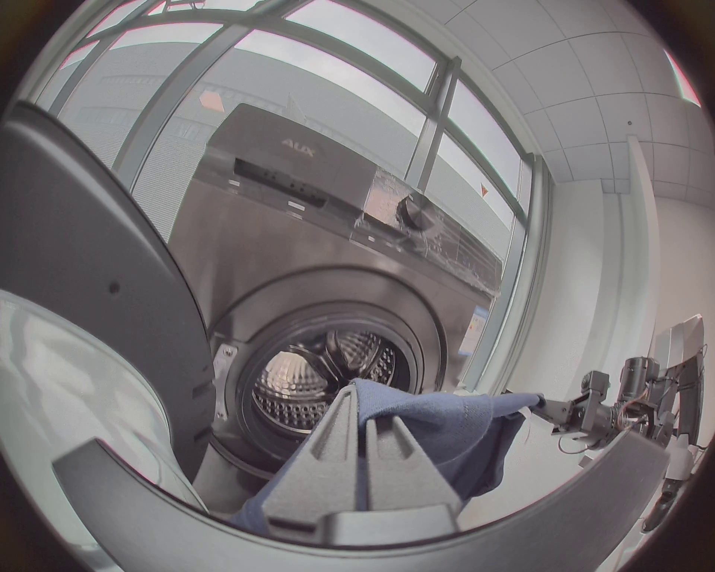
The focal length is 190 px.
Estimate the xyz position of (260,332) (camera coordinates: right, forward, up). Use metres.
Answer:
(-0.128, 0.236, -0.063)

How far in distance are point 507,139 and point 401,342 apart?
2660mm

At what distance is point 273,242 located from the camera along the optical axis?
8.57 inches

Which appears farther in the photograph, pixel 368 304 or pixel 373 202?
pixel 368 304

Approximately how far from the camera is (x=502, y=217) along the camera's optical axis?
1.65m

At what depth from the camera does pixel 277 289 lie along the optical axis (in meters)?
0.23

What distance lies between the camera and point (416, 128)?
112.1 cm

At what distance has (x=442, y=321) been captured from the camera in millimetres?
340

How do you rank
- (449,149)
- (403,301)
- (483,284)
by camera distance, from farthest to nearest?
(449,149)
(483,284)
(403,301)

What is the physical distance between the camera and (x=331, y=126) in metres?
0.93

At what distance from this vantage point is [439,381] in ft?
1.24

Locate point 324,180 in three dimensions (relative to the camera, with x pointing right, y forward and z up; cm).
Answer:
(-4.1, 21.8, 12.9)

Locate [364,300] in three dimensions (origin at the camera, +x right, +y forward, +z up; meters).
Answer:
(0.011, 0.285, -0.023)

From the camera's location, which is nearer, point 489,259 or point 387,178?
point 387,178

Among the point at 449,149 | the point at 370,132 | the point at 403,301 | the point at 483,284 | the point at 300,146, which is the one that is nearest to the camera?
the point at 300,146

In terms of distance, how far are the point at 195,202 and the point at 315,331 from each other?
224 mm

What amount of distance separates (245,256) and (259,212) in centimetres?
5.4

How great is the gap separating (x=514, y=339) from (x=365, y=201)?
2161 millimetres

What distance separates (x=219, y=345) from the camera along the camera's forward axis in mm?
216

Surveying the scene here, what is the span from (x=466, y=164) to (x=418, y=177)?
70.4 cm

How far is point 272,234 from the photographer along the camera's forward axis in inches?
8.50

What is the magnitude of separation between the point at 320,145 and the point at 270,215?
0.11m
